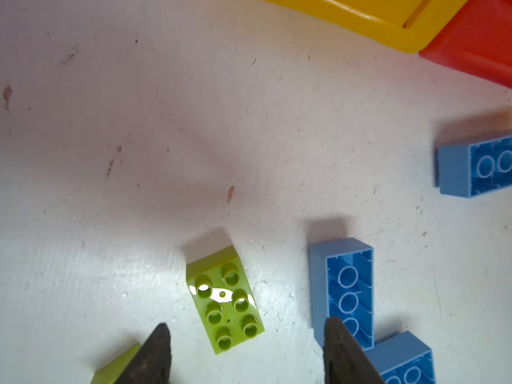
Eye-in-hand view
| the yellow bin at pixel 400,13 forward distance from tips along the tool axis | 8 centimetres. |
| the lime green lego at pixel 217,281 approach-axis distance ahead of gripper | 4 centimetres. |
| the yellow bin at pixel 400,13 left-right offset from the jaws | Right: 8 centimetres. |
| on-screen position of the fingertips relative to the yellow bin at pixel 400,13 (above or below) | Below. |
